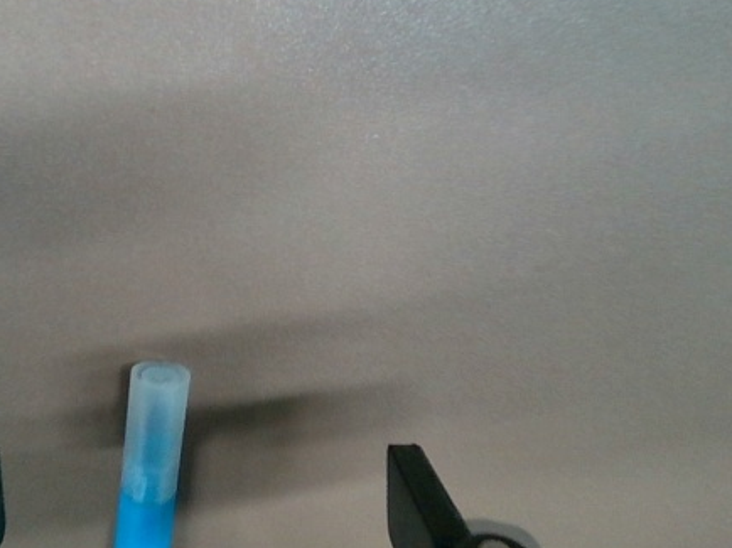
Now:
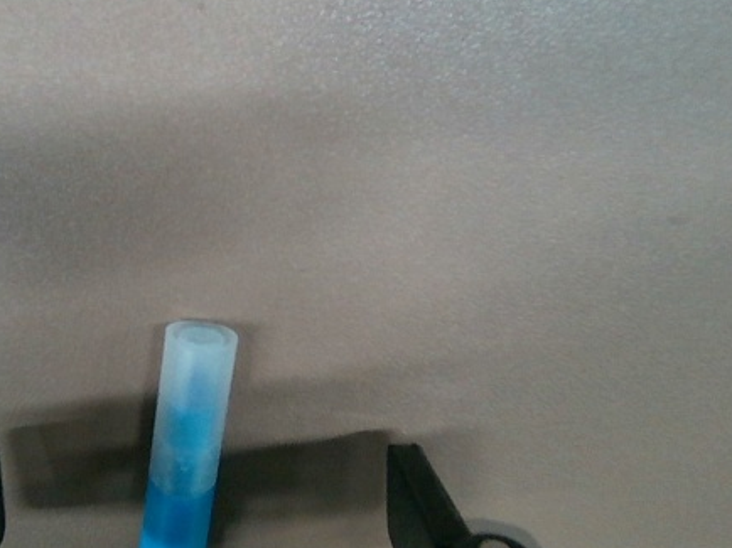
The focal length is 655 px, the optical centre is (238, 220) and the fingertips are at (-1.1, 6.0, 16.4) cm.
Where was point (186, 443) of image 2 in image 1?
[150, 463]
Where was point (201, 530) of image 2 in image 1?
[166, 531]
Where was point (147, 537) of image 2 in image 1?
[121, 538]
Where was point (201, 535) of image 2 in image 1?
[166, 535]
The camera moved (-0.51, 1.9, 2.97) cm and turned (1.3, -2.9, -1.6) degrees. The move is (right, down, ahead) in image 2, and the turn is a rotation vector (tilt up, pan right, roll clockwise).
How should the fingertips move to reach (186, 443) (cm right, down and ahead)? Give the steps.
Match in image 1: (150, 463)
Lens distortion: small
Corrected for the turn = (150, 463) rotated by (-1.3, 2.9, 1.6) degrees = (176, 476)
Shift in y = 476 - 443 = 33 px
Pixels from centre = 476 - 220 = 256 px
Depth = (focal length * move down - pixels from centre * move ahead) / shift = (655 * 1.9 - 256 * 2.97) / 33 = (1244.5 - 760.32) / 33 = 484.18 / 33 = 14.7 cm
Right of the camera = (x - centre x) * depth / focal length = (186 - 238) * 14.7 / 655 = -1.2 cm
Down from the camera = (y - centre y) * depth / focal length = (443 - 220) * 14.7 / 655 = 5.0 cm
Offset = (right, down, depth) - fingertips = (-1.2, 5.0, 14.7) - (-1.1, 6.0, 16.4) = (-0.1, -1.0, -1.7) cm
Between the fingers? maybe
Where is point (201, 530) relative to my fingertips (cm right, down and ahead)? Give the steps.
Match in image 1: (166, 531)
Lens distortion: small, but the point shifts too little to triangulate reliably
Depth by eye: about 14.4 cm
Right of the camera = (x - centre x) * depth / focal length = (201 - 238) * 14.4 / 655 = -0.8 cm
Down from the camera = (y - centre y) * depth / focal length = (530 - 220) * 14.4 / 655 = 6.8 cm
Offset = (right, down, depth) - fingertips = (-0.8, 6.8, 14.4) - (-1.1, 6.0, 16.4) = (0.3, 0.8, -2.0) cm
Between the fingers? yes
